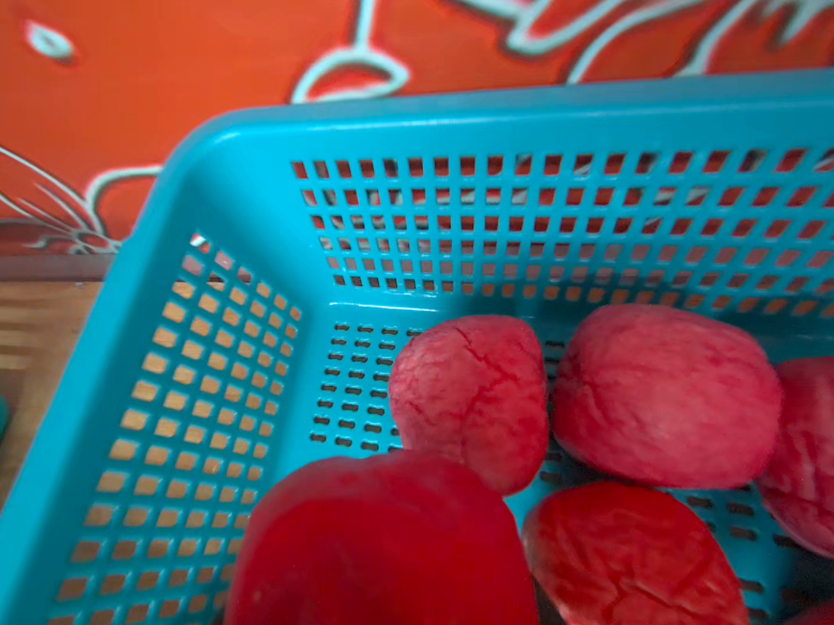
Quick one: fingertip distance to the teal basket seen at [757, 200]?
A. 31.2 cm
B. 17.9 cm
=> B
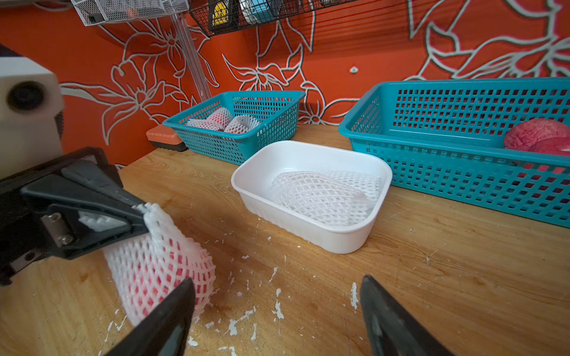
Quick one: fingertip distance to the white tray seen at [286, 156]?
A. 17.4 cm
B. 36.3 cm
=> B
